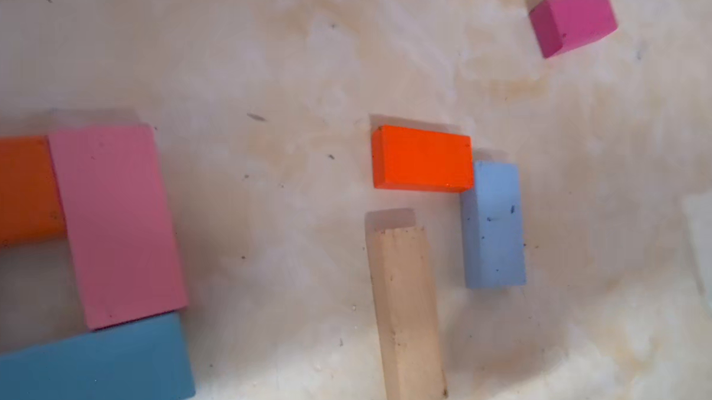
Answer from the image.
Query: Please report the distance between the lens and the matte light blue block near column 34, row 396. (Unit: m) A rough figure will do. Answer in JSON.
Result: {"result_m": 0.12}
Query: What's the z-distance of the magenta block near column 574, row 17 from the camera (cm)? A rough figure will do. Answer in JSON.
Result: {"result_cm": 24}
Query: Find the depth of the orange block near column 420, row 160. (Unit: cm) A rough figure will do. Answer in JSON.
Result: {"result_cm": 19}
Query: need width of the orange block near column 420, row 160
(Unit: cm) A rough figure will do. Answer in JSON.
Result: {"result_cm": 3}
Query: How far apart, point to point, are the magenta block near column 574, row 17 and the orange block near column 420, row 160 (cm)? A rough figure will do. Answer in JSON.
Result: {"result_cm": 15}
